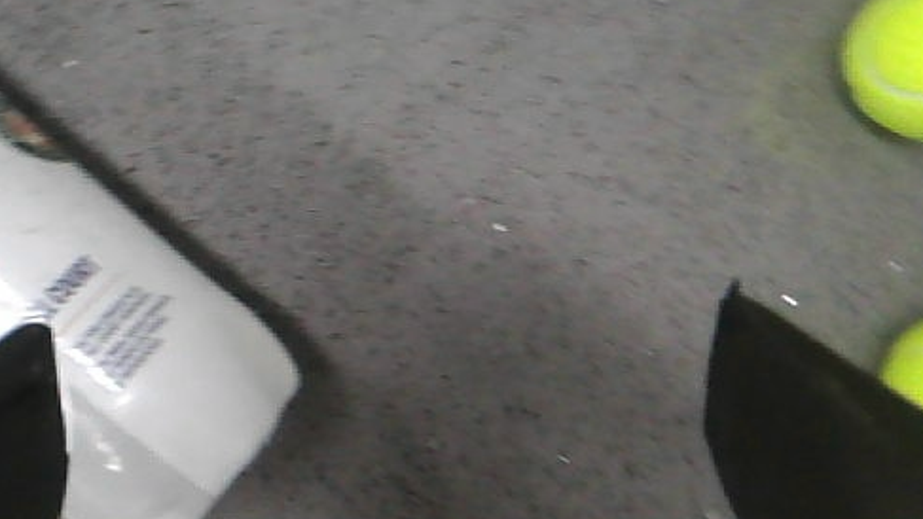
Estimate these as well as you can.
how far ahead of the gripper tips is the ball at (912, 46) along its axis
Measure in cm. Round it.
25 cm.
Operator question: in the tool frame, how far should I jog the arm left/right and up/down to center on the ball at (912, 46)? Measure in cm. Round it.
20 cm right; 3 cm down.
